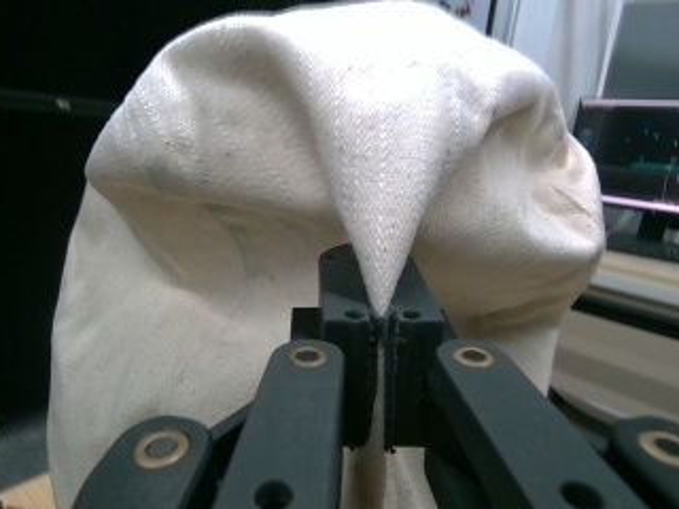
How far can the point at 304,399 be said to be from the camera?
6.2cm

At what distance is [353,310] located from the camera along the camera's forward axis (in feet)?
0.28

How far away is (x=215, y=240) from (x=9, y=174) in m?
0.59

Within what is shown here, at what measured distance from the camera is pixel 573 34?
1.89 m

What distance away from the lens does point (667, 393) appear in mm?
1267

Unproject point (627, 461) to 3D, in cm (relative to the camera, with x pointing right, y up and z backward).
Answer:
(3.4, -2.5, -5.6)

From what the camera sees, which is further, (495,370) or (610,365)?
(610,365)

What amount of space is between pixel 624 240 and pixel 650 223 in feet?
0.49

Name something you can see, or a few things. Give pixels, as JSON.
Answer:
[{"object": "hat", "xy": [329, 200]}]

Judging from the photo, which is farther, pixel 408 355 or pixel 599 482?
pixel 408 355

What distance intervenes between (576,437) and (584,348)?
152.6 cm

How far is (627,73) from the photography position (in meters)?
1.92

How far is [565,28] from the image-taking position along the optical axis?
186.8 centimetres

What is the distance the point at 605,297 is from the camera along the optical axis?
1.24 m

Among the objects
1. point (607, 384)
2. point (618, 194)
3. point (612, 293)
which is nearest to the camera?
point (612, 293)

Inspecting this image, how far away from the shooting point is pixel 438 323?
8.1cm

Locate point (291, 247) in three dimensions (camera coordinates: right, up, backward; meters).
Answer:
(-0.014, 0.002, -0.134)

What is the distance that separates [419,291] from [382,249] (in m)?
0.01
